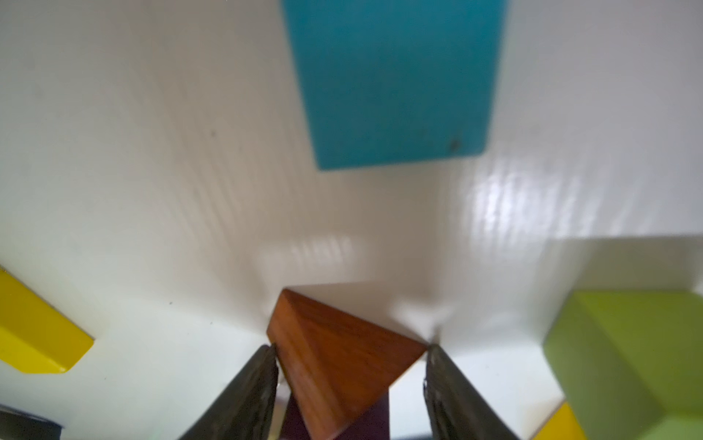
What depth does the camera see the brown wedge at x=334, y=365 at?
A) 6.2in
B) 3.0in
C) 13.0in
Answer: B)
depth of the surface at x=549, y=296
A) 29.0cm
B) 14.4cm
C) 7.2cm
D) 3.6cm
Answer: C)
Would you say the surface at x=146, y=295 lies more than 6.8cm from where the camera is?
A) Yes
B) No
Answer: A)
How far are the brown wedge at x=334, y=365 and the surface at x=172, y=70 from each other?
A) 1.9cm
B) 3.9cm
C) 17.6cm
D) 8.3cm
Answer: D)
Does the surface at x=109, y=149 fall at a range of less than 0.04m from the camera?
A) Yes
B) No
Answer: B)
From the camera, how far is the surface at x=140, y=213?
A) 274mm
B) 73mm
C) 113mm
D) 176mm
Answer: B)
